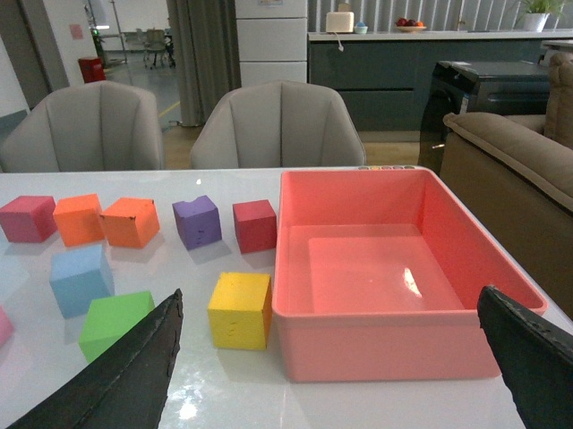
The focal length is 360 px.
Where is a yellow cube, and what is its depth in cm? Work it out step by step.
Location: (240, 308)
Edges: (239, 273), (239, 349)
Apparent size = 349 − 273 = 76 px
Actual size ≈ 8.5 cm
Distance = focal length × actual size ÷ apparent size = 360 × 8.5 ÷ 76 = 40.3 cm
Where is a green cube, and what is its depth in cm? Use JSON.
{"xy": [115, 322], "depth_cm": 35.8}
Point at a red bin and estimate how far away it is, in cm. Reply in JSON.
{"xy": [385, 345], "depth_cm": 32.8}
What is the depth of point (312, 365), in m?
0.345
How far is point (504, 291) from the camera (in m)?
0.365
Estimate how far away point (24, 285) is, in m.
0.511
